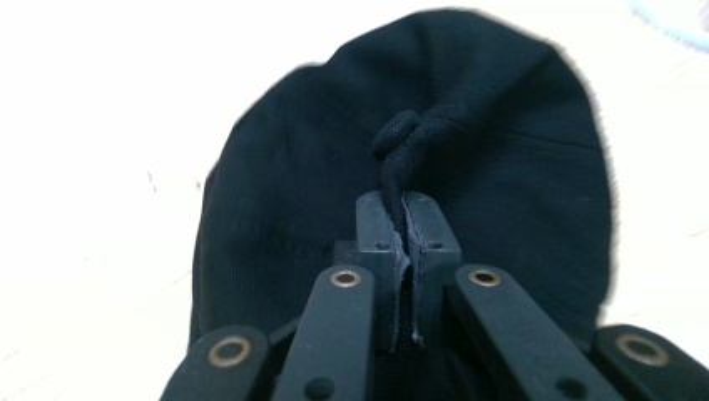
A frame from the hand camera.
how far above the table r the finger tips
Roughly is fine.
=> about 7 centimeters
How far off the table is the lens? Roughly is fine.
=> about 17 centimeters
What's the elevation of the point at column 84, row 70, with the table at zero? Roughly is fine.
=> about 0 centimeters
